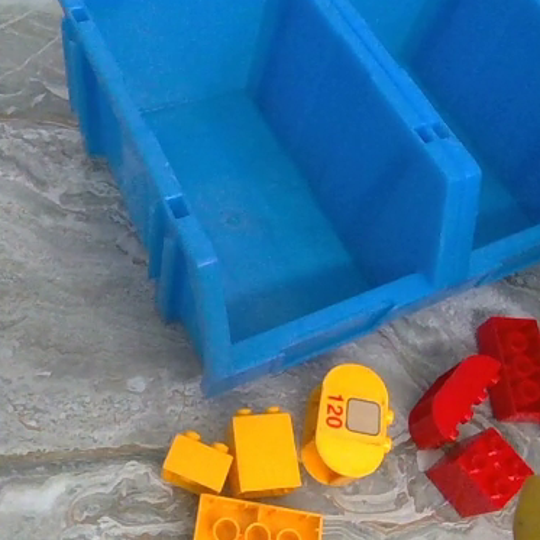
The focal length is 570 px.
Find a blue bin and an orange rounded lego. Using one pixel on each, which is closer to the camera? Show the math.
Blue bin: at (297, 187), depth: about 41.0 cm
Orange rounded lego: at (349, 416), depth: about 30.8 cm
Compare the depths: 30.8 < 41.0
Answer: orange rounded lego
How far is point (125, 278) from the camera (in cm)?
36.3
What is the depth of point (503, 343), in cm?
35.4
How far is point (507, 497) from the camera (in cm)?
29.2
